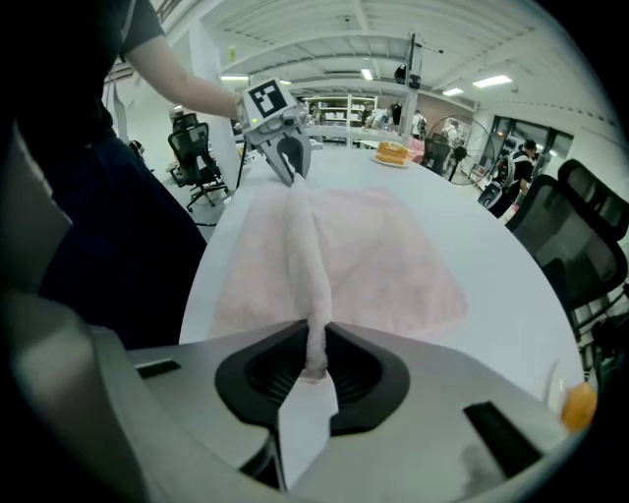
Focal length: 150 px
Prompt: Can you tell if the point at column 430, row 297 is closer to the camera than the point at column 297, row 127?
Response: Yes

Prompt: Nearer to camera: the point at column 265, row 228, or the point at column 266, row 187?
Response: The point at column 265, row 228

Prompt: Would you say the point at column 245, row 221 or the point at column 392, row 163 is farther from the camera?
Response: The point at column 392, row 163

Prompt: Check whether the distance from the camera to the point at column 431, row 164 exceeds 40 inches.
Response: Yes

